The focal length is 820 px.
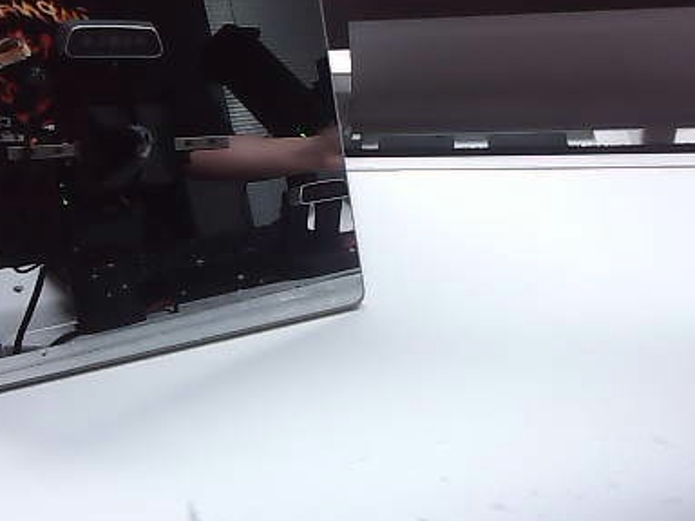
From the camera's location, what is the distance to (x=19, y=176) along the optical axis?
31.3cm

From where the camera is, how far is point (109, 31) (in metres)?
0.31

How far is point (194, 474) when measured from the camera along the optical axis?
291 millimetres

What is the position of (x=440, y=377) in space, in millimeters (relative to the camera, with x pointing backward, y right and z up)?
(-326, 37, -46)

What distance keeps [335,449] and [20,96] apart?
0.17m

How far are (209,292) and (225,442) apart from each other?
0.231ft

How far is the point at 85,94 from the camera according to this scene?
1.025 ft

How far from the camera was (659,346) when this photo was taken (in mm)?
334

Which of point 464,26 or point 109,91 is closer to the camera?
point 109,91

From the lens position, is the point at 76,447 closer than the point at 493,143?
Yes

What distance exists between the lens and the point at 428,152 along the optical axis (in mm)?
536

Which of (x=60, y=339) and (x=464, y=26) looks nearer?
(x=60, y=339)

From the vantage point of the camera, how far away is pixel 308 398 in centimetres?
32.0

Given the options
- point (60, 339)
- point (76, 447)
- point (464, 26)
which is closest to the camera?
point (76, 447)

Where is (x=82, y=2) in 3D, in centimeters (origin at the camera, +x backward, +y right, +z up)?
(-30.2, -9.8, 9.5)

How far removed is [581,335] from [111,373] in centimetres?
19.7

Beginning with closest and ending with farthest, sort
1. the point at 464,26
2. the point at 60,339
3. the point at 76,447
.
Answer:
the point at 76,447 < the point at 60,339 < the point at 464,26

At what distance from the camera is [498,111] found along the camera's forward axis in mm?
563

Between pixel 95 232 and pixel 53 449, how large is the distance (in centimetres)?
8.5

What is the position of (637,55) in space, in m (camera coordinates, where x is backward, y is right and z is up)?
(-0.542, 0.190, 0.135)

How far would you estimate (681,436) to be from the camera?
29.2 centimetres

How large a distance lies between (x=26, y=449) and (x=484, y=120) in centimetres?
37.5

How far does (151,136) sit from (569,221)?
8.43 inches
